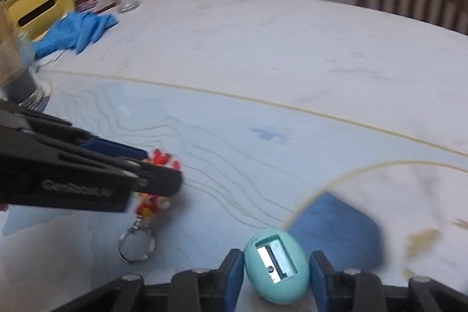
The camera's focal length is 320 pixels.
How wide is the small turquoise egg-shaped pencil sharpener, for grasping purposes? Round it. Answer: 3 cm.
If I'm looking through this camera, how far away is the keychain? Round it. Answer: 21 cm.
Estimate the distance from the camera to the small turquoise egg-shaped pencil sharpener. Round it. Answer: 13 cm.
